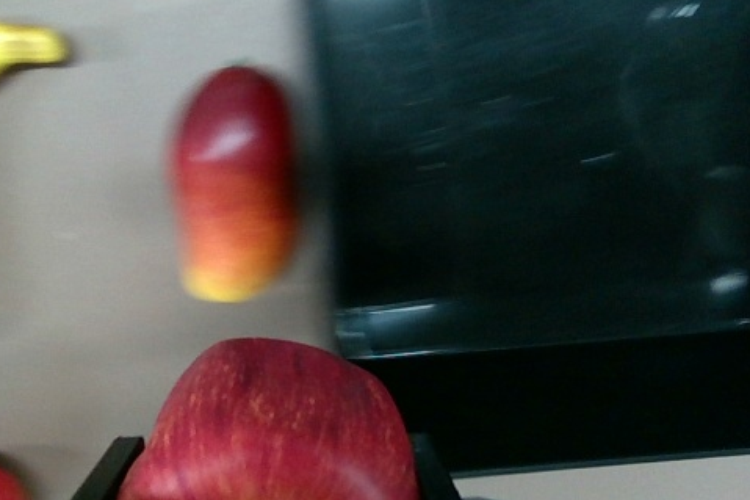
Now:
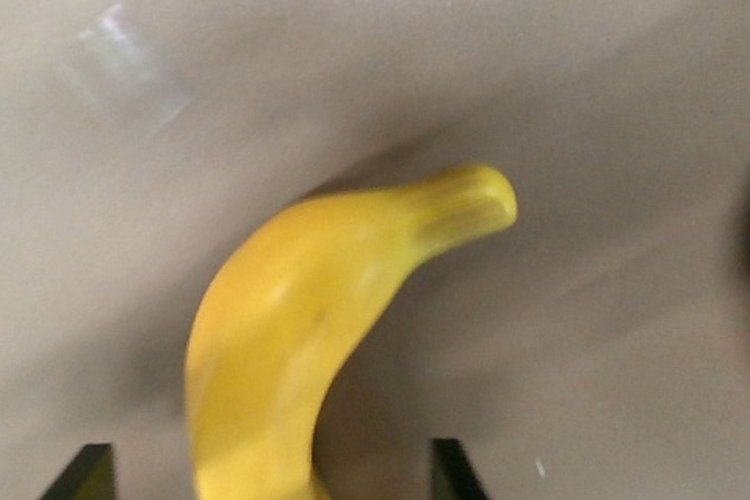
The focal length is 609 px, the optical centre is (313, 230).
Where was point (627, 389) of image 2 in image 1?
[113, 202]
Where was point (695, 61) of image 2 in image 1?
[172, 38]
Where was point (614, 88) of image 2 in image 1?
[133, 35]
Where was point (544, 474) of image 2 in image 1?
[61, 238]
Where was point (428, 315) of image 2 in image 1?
[20, 116]
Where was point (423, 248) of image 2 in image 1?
out of view
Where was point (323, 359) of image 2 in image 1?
out of view
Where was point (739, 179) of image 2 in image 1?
[183, 105]
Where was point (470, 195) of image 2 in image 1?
[28, 40]
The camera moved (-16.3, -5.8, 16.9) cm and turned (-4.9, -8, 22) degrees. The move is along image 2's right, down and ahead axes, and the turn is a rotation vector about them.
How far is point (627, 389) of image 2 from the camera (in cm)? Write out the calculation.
Match in image 1: (113, 202)
Lens distortion: small
With the camera's turn undone = (113, 202) rotated by (4.9, 8, -22) degrees = (196, 211)
Disparity in x = 196 - 627 = -431 px
Pixels from centre = 196 - 313 = -117 px
Depth = (focal length · move right - pixels from centre · move ahead) / disparity = (609 · (-16.3) - (-117) · 16.9) / (-431) = (-9926.7 - (-1977.3)) / (-431) = -7949.4 / (-431) = 18.4 cm
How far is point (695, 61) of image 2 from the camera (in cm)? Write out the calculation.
Match in image 1: (172, 38)
Lens distortion: small
With the camera's turn undone = (172, 38) rotated by (4.9, 8, -22) degrees = (184, 39)
Disparity in x = 184 - 695 = -511 px
Pixels from centre = 184 - 313 = -129 px
Depth = (focal length · move right - pixels from centre · move ahead) / disparity = (609 · (-16.3) - (-129) · 16.9) / (-511) = (-9926.7 - (-2180.1)) / (-511) = -7746.6 / (-511) = 15.2 cm
